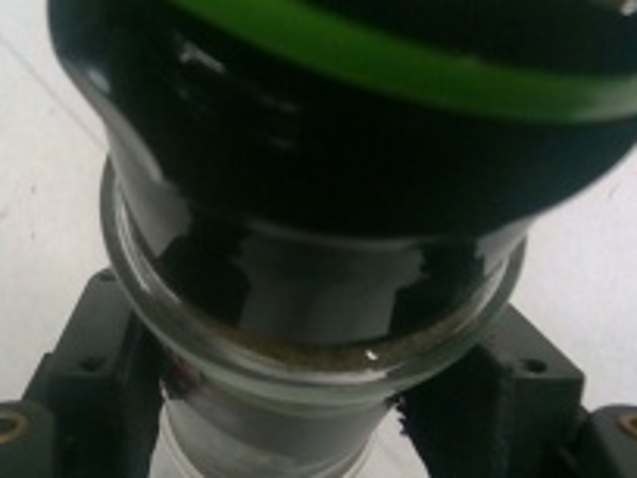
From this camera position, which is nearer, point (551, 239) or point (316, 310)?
point (316, 310)

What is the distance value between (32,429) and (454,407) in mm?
51

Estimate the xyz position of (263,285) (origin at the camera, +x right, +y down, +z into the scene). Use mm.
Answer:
(-5, 4, 57)

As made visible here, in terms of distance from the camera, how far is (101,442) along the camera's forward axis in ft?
0.224

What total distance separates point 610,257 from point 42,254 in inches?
6.08

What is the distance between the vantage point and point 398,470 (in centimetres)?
15.7

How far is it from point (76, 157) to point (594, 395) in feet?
0.509

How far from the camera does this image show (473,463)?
0.082 metres

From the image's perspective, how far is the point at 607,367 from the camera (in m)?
0.176

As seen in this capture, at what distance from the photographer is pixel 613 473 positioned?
0.066 m

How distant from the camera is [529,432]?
76 millimetres

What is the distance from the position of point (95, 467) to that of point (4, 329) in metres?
0.115

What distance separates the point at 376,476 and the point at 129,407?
98mm

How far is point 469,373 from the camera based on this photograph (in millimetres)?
83

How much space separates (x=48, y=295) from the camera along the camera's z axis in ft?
0.573

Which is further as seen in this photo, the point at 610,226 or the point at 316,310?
the point at 610,226

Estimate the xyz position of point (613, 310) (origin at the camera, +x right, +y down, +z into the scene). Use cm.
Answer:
(7.4, 1.9, 18.5)

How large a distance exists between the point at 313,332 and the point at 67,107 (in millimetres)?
177

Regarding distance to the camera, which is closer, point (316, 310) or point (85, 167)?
point (316, 310)

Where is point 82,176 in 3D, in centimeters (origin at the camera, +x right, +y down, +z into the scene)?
(-7.1, -1.9, 19.7)

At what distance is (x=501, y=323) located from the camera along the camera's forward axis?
0.087 metres
